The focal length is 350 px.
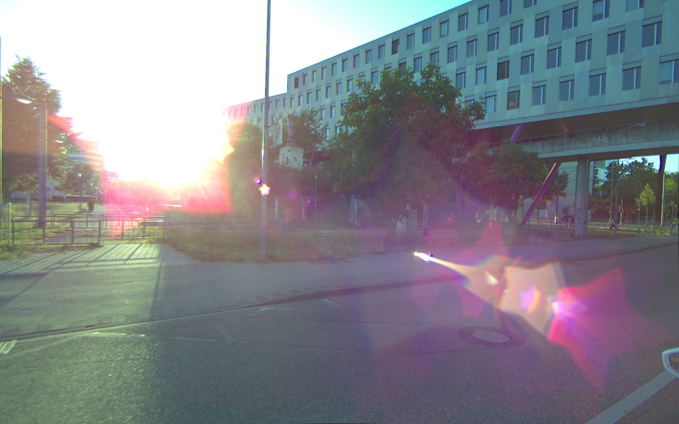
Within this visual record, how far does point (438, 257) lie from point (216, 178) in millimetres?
29207

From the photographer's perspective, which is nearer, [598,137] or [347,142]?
[347,142]

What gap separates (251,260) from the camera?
8583mm

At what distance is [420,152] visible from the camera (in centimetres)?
1467

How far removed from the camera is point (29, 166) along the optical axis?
22.7 m

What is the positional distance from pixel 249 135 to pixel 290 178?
92.3 ft

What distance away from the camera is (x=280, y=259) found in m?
9.14

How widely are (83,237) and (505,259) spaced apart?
15.0m

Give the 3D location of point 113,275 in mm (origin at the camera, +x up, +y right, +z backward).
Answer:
(-1107, -4364, -6640)

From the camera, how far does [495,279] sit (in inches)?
318

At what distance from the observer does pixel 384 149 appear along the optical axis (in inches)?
603

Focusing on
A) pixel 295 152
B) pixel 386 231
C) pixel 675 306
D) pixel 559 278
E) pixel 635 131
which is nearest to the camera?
pixel 675 306

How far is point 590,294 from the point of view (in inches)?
262

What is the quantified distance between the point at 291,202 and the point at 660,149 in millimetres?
28134

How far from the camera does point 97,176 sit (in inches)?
2879

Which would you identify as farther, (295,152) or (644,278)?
(295,152)

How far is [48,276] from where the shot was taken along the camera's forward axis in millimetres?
6307

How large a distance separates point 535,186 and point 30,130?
215ft

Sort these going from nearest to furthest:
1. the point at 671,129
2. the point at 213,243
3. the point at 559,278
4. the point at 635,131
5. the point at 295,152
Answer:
the point at 559,278, the point at 213,243, the point at 671,129, the point at 635,131, the point at 295,152

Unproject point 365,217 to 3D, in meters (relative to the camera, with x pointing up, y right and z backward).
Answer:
(-0.31, 2.44, -36.38)

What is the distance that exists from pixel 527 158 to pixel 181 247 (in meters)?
18.2

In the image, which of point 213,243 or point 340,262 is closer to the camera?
point 340,262

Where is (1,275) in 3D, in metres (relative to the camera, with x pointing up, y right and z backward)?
(-1.05, -6.05, -6.18)
